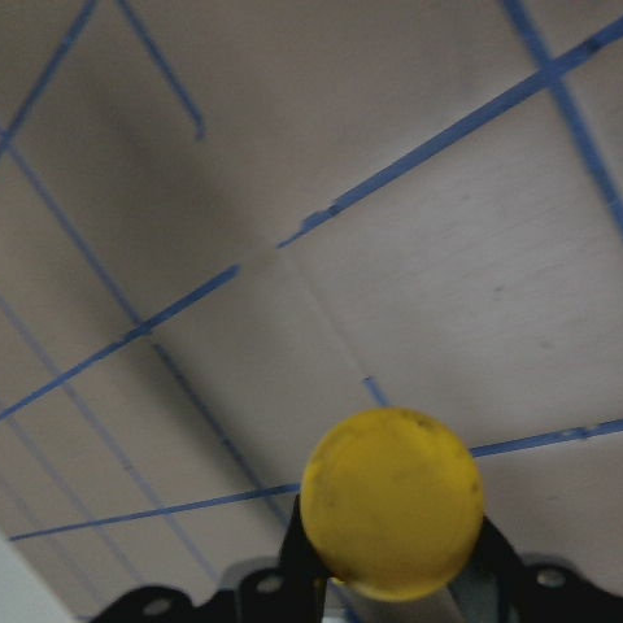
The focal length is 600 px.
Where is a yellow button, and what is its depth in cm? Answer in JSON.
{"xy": [391, 496], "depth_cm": 12.7}
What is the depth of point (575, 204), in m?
0.358
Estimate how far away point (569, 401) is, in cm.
42.8
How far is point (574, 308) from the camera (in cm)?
39.2
